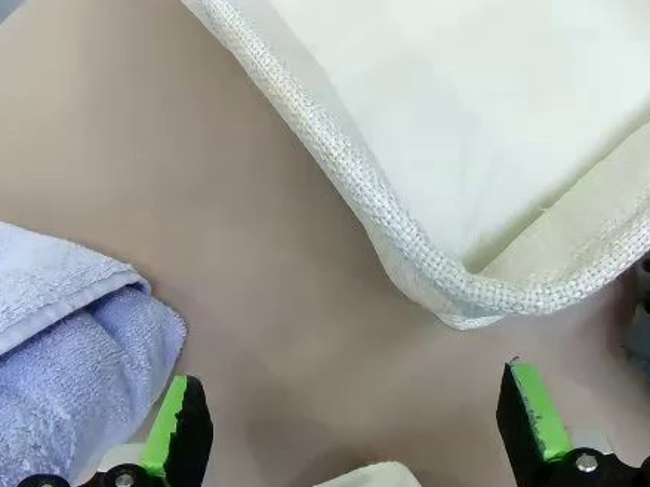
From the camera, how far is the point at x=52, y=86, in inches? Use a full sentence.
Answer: Measured from the camera, the point at x=52, y=86 is 11.3in away.
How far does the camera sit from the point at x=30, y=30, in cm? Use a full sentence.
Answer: The point at x=30, y=30 is at a depth of 29.7cm.
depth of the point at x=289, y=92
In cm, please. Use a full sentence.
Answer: Relative to the camera, the point at x=289, y=92 sits at a depth of 11.8cm.
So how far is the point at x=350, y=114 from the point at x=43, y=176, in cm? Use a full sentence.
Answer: The real-world distance between the point at x=350, y=114 and the point at x=43, y=176 is approximately 18.0cm.
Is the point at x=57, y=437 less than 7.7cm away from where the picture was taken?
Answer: No.
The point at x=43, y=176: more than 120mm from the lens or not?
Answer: Yes.
